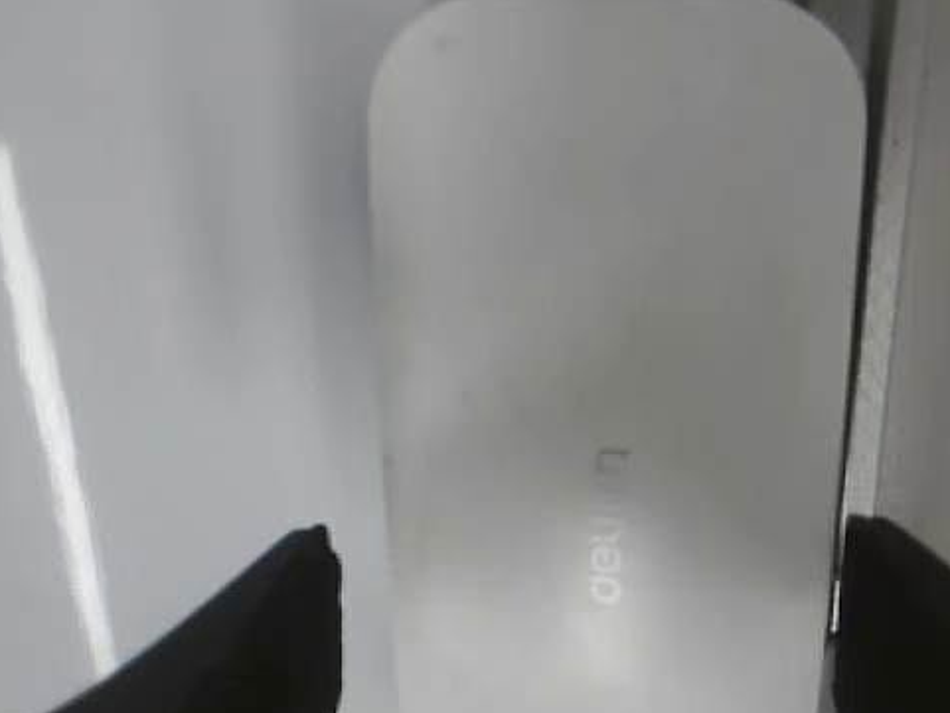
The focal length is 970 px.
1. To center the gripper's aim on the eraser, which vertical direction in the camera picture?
up
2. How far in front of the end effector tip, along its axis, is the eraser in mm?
roughly 13 mm
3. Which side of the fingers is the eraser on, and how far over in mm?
right 5 mm
